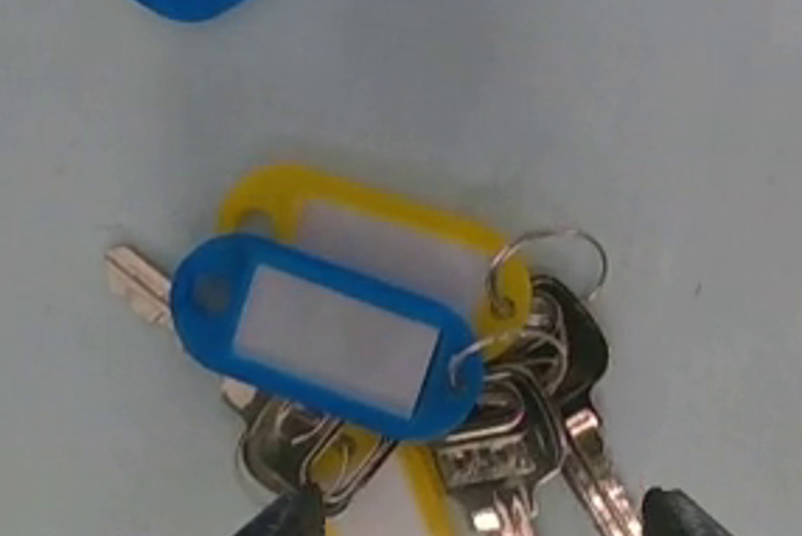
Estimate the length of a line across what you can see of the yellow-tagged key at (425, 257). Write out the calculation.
True size: about 4.7 cm
Endpoints: (241, 182), (529, 300)
Size in pixels = sqrt((529 - 241)^2 + (300 - 182)^2) = 311 px
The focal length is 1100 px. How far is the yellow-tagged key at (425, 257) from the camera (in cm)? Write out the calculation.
Depth = focal length * true size / size in pixels = 1100 * 4.7 / 311 = 16.6 cm
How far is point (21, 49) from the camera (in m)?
0.162
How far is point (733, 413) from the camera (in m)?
0.173
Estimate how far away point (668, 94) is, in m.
0.160
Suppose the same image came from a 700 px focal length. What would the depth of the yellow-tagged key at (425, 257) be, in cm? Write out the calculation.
Depth = focal length * true size / size in pixels = 700 * 4.7 / 311 = 10.6 cm
